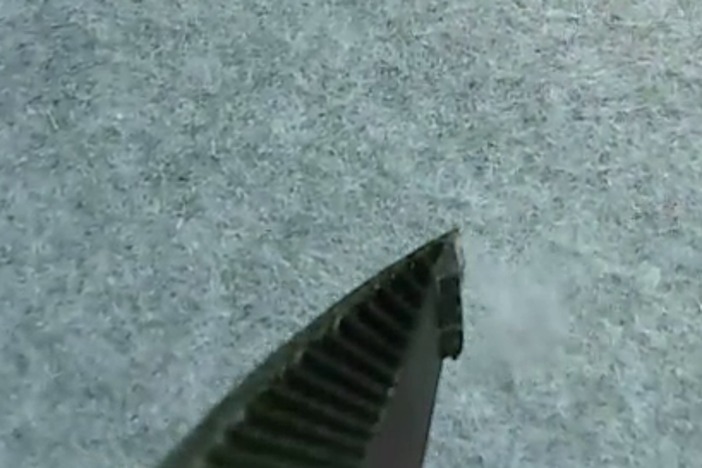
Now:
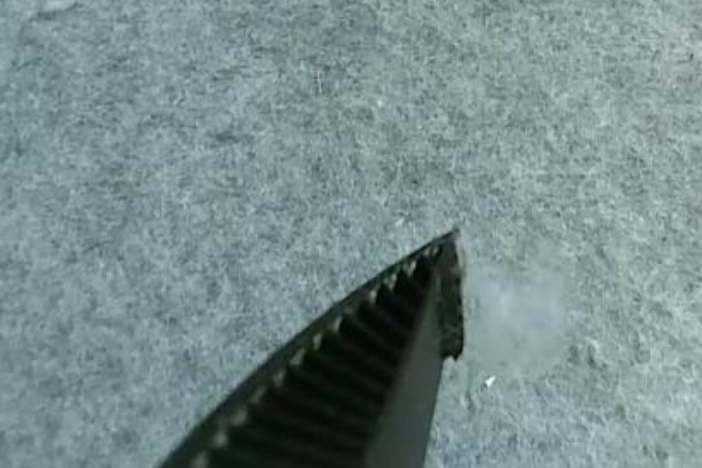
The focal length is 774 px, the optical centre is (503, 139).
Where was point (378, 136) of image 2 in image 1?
[129, 149]
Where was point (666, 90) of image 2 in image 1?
out of view
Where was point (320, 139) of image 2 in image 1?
[72, 175]
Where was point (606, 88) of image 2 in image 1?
[340, 11]
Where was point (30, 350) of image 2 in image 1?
out of view
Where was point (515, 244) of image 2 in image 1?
[300, 198]
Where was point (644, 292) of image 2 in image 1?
[438, 193]
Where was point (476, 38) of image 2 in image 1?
[194, 13]
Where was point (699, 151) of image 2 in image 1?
[449, 37]
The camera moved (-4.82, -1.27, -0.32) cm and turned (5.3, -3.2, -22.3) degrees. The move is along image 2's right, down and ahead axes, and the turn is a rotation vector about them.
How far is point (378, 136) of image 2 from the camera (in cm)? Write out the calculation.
In image 1: (129, 149)
Lens distortion: small
Without the rotation = (129, 149) rotated by (-5.3, 3.2, 22.3) degrees = (191, 87)
Parallax in x = 191 - 378 = -187 px
Pixels from centre = 191 - 503 = -312 px
Depth = (focal length × move right - pixels from centre × move ahead) / parallax = (774 × (-4.82) - (-312) × (-0.32)) / (-187) = (-3730.68 - 99.84) / (-187) = -3830.52 / (-187) = 20.5 cm
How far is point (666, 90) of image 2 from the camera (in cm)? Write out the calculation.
In image 1: out of view, so can't triangulate
Depth by eye ≈ 21.6 cm
